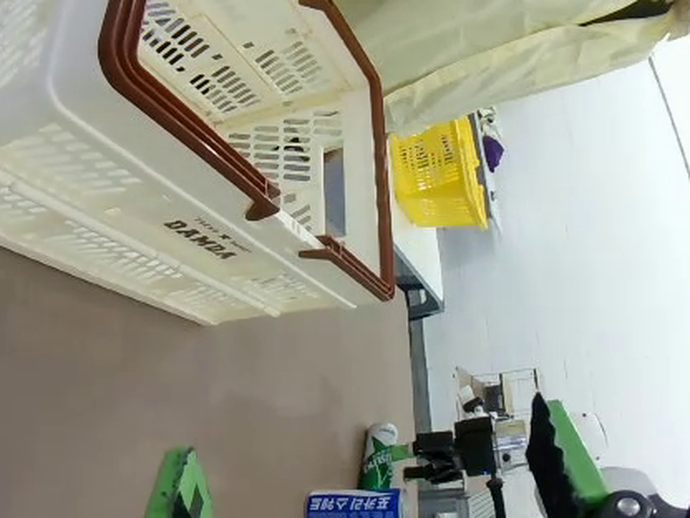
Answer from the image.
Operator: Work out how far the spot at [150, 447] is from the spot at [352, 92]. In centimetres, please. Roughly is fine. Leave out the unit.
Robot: 41
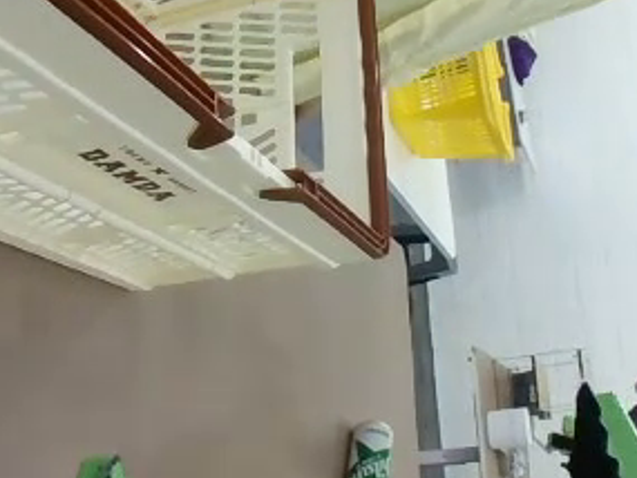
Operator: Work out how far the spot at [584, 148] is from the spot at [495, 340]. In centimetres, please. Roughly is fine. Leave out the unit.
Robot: 125
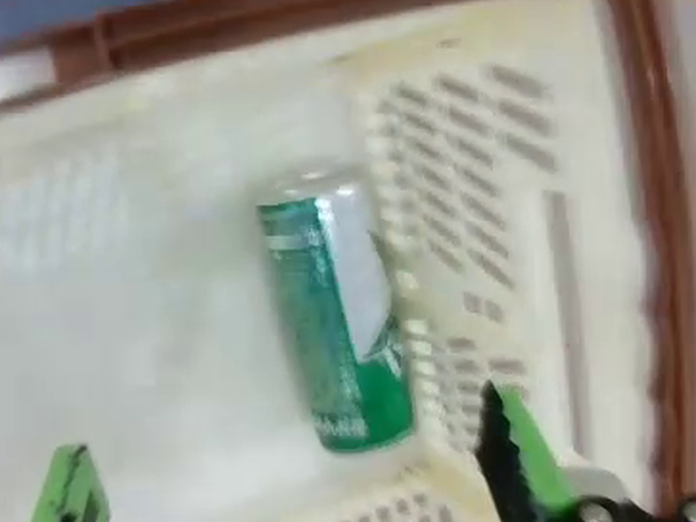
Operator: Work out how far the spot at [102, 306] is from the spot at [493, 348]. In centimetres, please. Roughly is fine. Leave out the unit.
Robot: 18
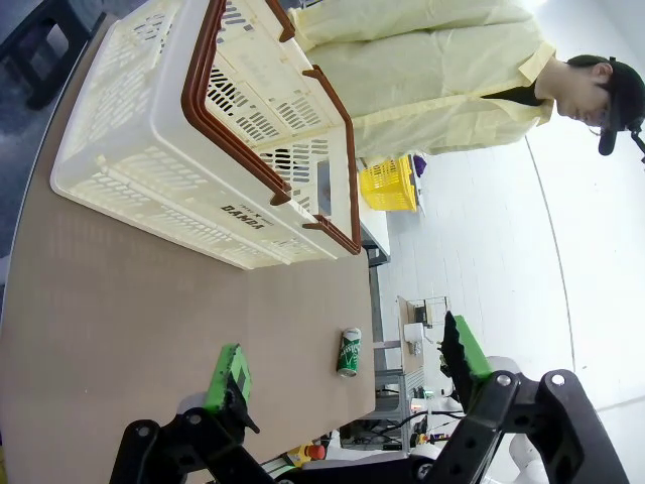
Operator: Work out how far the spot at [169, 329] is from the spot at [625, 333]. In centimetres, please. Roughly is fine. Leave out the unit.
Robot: 468
